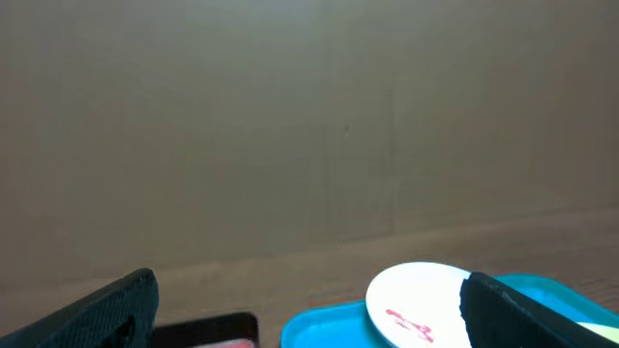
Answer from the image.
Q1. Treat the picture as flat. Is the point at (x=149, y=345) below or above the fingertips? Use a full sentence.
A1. The point at (x=149, y=345) appears below the fingertips in the picture.

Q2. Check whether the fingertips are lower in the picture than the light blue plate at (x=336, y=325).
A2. No.

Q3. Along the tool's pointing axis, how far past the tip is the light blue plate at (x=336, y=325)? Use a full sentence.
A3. The axial distance from the jaws to the light blue plate at (x=336, y=325) is 0.221 m.

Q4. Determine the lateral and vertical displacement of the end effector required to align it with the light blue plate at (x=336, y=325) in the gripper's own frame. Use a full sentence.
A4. The end effector points straight at the light blue plate at (x=336, y=325) after shifting 0.035 m right and 0.298 m down.

